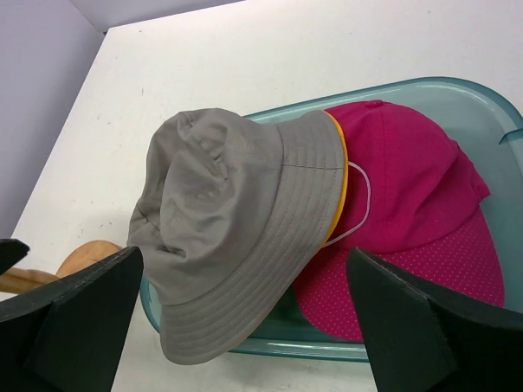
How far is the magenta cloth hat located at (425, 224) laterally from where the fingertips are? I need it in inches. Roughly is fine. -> right: 6
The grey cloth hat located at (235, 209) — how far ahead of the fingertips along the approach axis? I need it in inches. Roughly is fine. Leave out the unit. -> 3
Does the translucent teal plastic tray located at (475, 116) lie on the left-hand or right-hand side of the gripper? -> right
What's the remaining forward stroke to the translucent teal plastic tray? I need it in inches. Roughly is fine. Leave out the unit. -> 6
